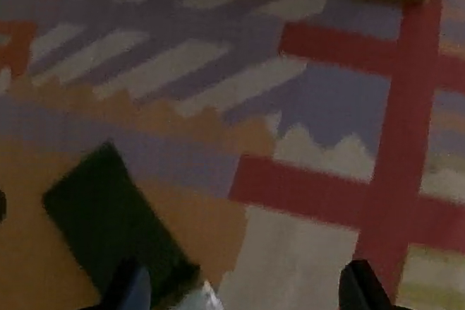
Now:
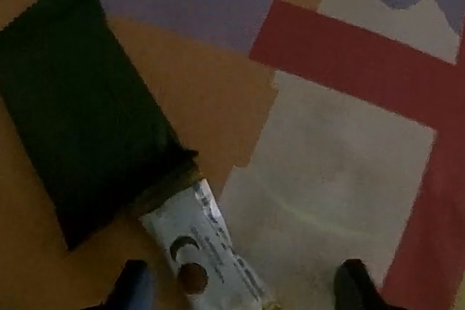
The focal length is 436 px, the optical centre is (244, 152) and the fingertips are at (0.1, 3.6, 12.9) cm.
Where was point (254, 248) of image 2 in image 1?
out of view
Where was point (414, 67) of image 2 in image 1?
[341, 189]
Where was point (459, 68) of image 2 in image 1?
[374, 185]
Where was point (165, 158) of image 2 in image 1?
[179, 271]
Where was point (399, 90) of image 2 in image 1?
[331, 207]
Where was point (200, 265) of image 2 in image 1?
out of view
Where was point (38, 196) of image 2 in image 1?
[95, 299]
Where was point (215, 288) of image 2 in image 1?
out of view
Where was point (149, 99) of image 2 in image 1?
[164, 230]
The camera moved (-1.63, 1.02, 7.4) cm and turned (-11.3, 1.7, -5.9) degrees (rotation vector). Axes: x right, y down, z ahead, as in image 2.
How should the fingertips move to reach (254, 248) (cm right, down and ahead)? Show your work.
In image 1: out of view, so can't triangulate
Depth by eye ≈ 13.2 cm
Right of the camera = (x - centre x) · depth / focal length = (254 - 244) · 13.2 / 436 = 0.3 cm
Down from the camera = (y - centre y) · depth / focal length = (248 - 152) · 13.2 / 436 = 2.9 cm
From the fingertips = (right, down, depth) - fingertips = (0.3, 2.9, 13.2) - (0.1, 3.6, 12.9) = (0.2, -0.7, 0.3) cm
Between the fingers? yes
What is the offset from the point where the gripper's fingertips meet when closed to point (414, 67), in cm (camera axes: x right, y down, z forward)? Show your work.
In image 1: (341, 189)
Lens distortion: too large to triangulate
Depth by eye ≈ 13.8 cm
Right of the camera ≈ 5.8 cm
Down from the camera ≈ -2.9 cm
From the fingertips = (right, down, depth) - fingertips = (5.8, -2.9, 13.8) - (0.1, 3.6, 12.9) = (5.7, -6.5, 0.9) cm
Between the fingers? no
